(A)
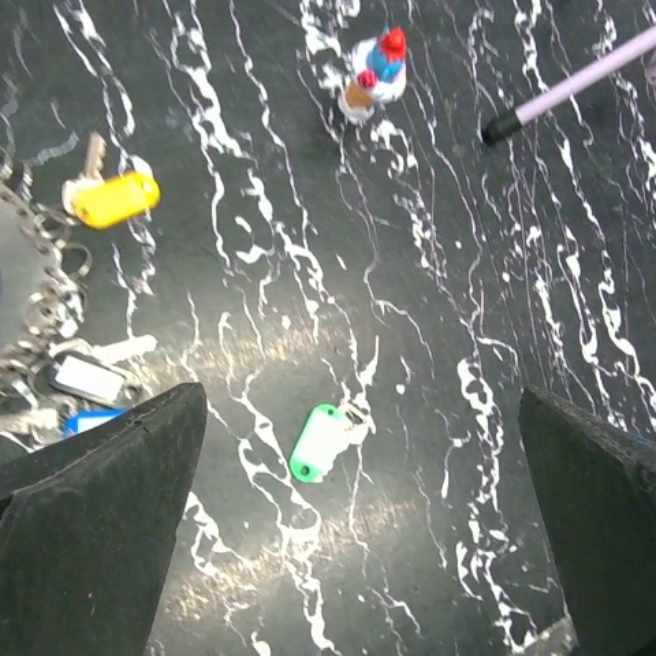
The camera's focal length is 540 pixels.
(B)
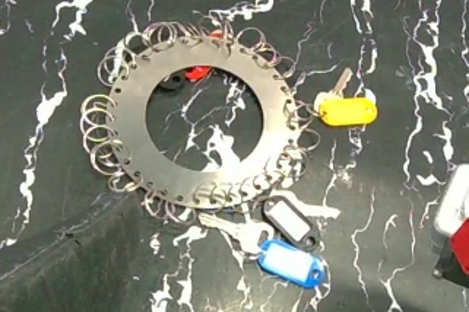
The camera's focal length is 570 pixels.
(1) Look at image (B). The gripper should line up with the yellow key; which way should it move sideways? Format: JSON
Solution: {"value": "right"}
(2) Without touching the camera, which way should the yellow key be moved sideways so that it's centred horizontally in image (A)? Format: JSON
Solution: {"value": "right"}
